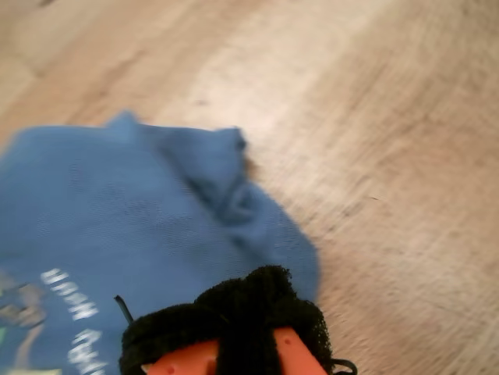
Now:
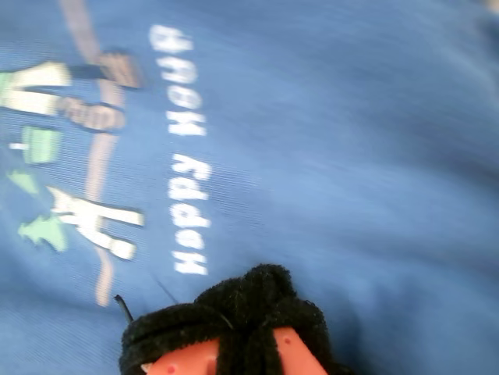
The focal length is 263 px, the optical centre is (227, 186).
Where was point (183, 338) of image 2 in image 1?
on the gripper
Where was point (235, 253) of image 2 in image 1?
out of view
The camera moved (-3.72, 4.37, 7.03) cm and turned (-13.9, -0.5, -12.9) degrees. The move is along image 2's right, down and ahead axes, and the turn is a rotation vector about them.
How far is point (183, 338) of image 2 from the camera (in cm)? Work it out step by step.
Match in image 1: it moves with the camera, so can't triangulate
Depth ≈ 7.7 cm
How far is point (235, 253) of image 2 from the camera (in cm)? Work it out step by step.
Match in image 1: out of view, so can't triangulate
Depth ≈ 12.0 cm
